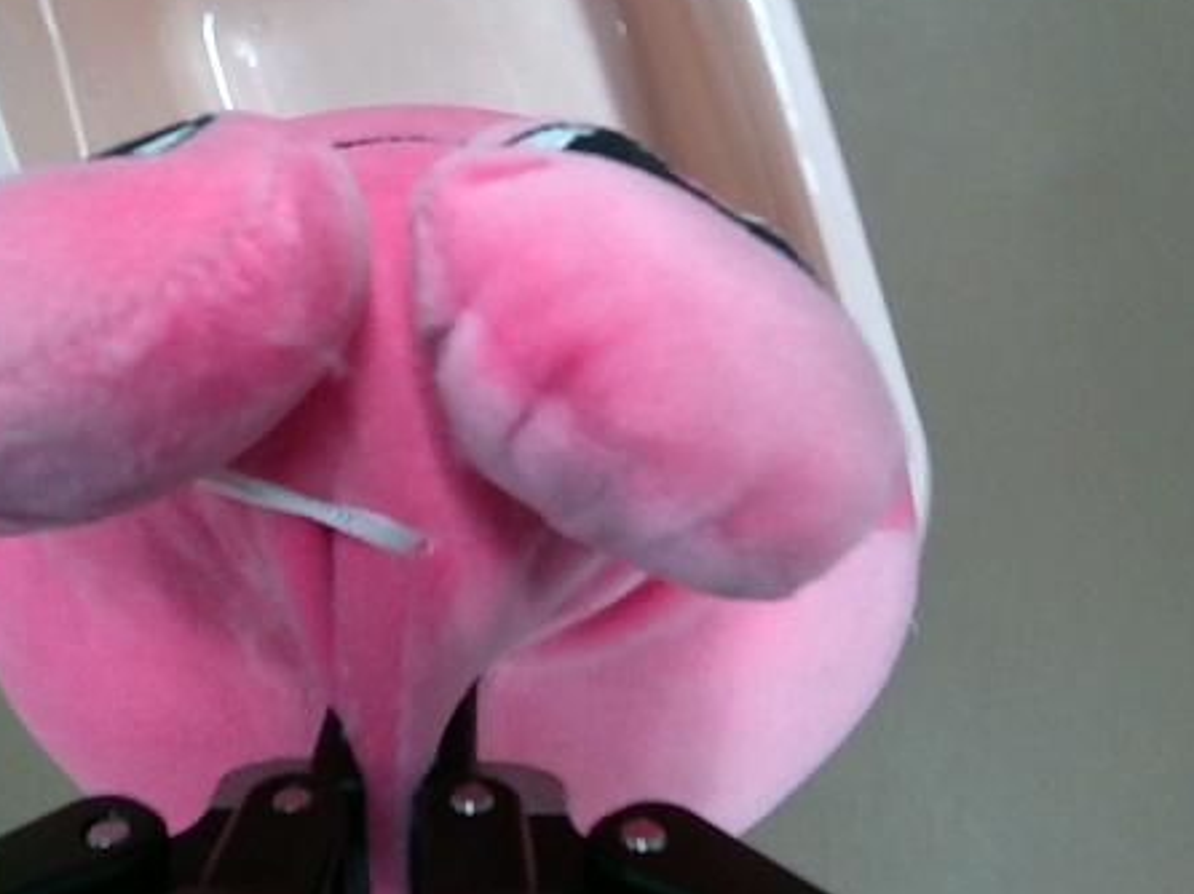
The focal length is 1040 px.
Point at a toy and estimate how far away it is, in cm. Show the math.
Pixel: (360, 413)
Endpoints: (52, 752), (714, 204)
Apparent size = √((714 - 52)² + (752 - 204)²) = 859 px
Real size ≈ 13.0 cm
Distance = focal length · real size / apparent size = 1040 · 13.0 / 859 = 15.7 cm
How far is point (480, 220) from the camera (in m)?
0.141
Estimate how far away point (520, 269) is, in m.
0.137
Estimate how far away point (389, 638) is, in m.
0.136
